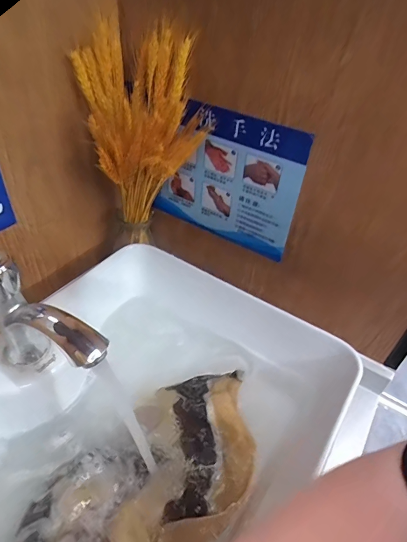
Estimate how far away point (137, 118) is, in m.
0.449
